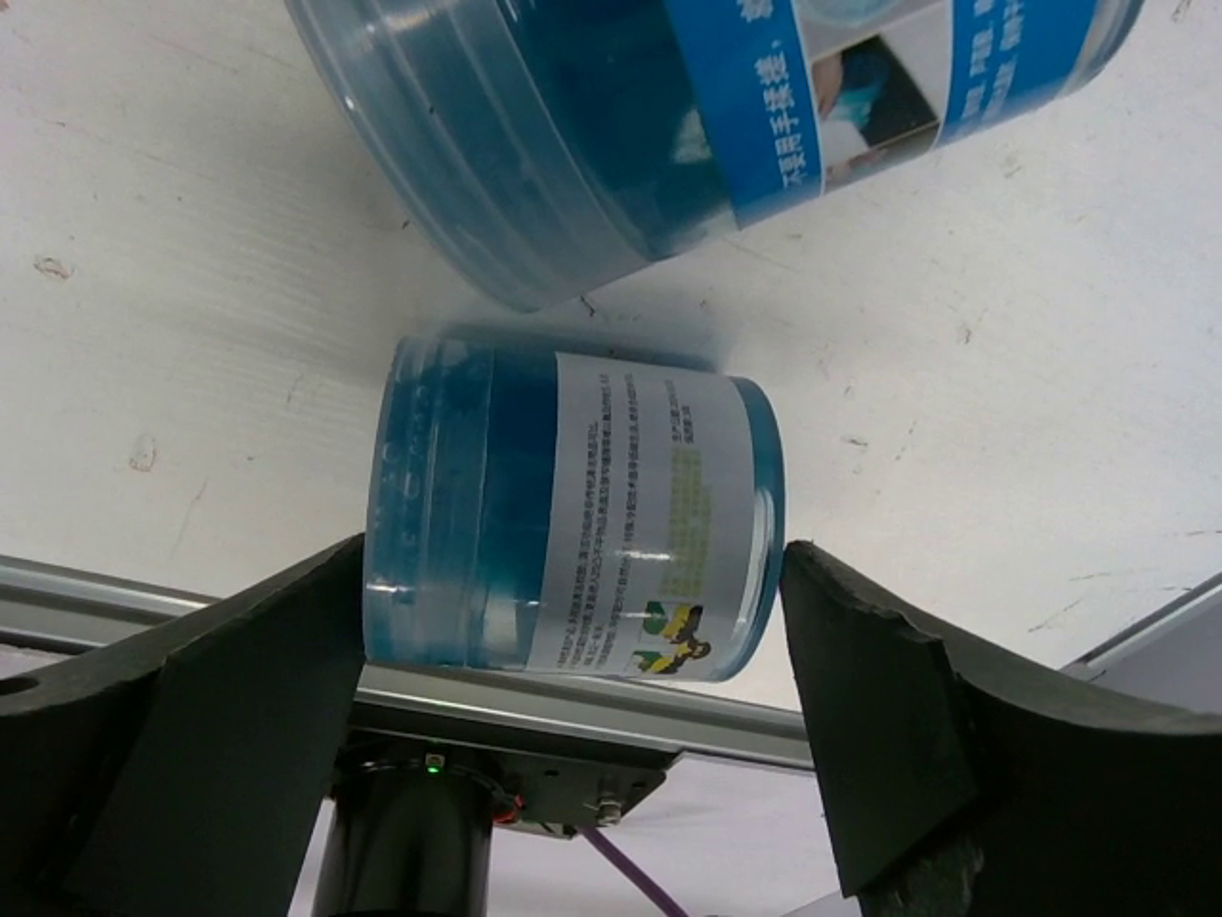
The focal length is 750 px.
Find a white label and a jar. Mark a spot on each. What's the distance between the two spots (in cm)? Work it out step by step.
White label: at (652, 533), depth ≈ 12.7 cm
Jar: at (579, 511), depth ≈ 12.4 cm
Gap across the image ≈ 1.3 cm
Depth gap = 12.7 − 12.4 = 0.3 cm
Total distance = √(gap across the image² + depth gap²) = √(1.3² + 0.3²) = 1.3 cm
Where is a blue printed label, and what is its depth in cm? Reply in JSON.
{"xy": [821, 94], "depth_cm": 6.7}
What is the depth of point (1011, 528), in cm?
21.8
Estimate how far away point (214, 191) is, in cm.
13.5
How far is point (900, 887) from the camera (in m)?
0.090
